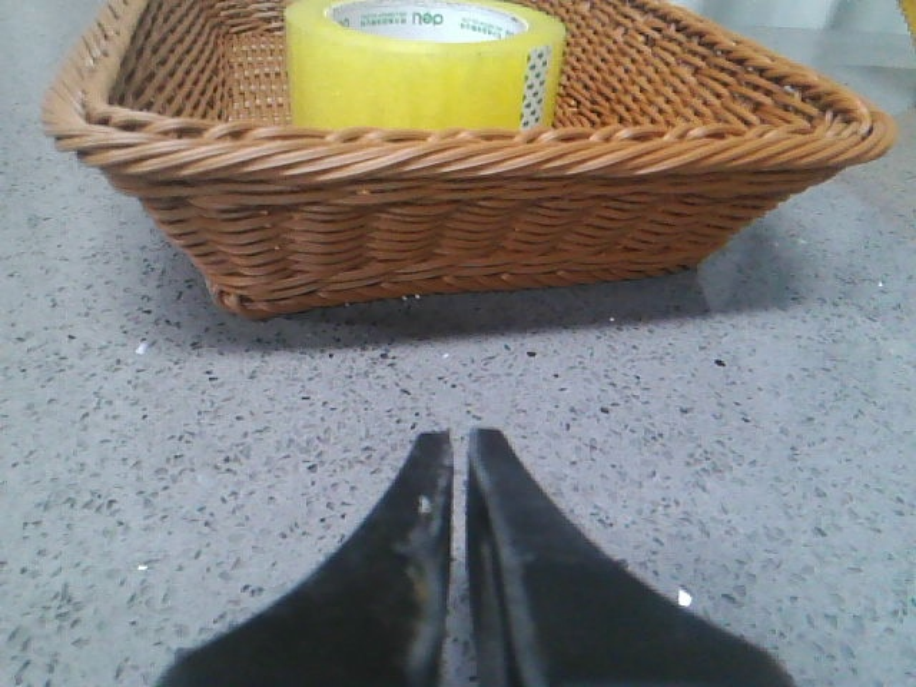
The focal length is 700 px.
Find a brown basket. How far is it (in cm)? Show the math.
Position in the image: (473, 215)
Endpoints: (82, 158), (873, 158)
Apparent size = 873 - 82 = 791 px
Actual size ≈ 21.5 cm
Depth = focal length · actual size / apparent size = 700 · 21.5 / 791 = 19.0 cm
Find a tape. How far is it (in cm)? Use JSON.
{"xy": [424, 65], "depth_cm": 25.1}
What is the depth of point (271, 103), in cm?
35.5
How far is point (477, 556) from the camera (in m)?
0.10
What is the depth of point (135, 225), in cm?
27.2
